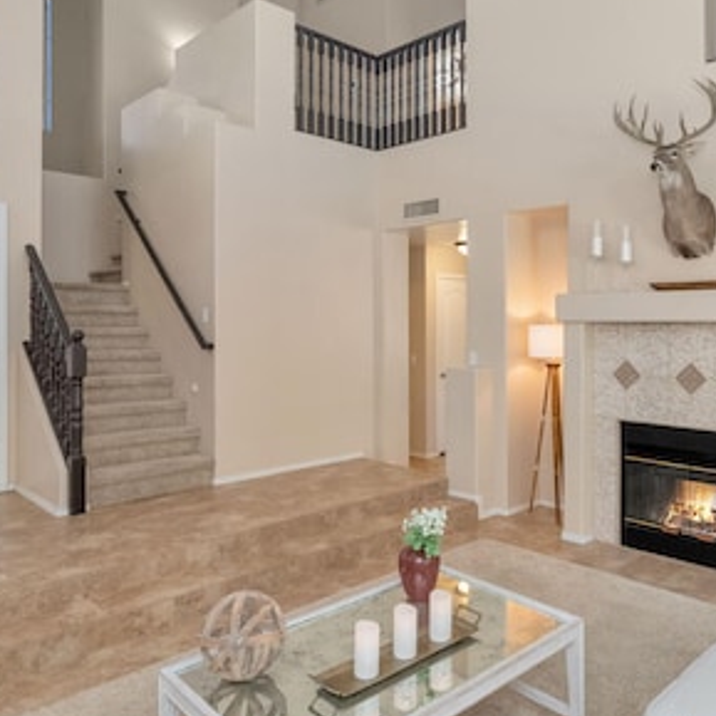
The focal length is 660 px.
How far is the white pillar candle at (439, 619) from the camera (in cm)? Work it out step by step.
Opposite edges: (441, 587), (440, 644)
Actual span ≈ 21.4 cm
Span in the image = √((441 − 440)² + (644 − 587)²) = 57 px
Depth = focal length × actual span / span in the image = 660 × 21.4 / 57 = 247.8 cm
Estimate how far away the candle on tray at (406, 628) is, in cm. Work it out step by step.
Opposite edges: (404, 602), (404, 662)
Actual span ≈ 21.6 cm
Span in the image = 662 − 602 = 60 px
Depth = focal length × actual span / span in the image = 660 × 21.6 / 60 = 237.6 cm
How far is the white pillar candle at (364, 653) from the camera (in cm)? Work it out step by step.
Opposite edges: (367, 618), (365, 681)
Actual span ≈ 21.4 cm
Span in the image = √((367 − 365)² + (681 − 618)²) = 63 px
Depth = focal length × actual span / span in the image = 660 × 21.4 / 63 = 224.2 cm
